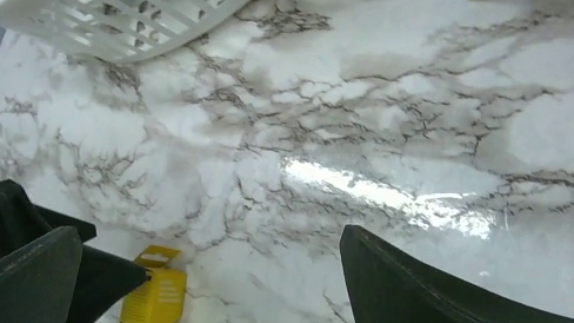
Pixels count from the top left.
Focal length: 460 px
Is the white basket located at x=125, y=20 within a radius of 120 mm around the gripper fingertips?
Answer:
no
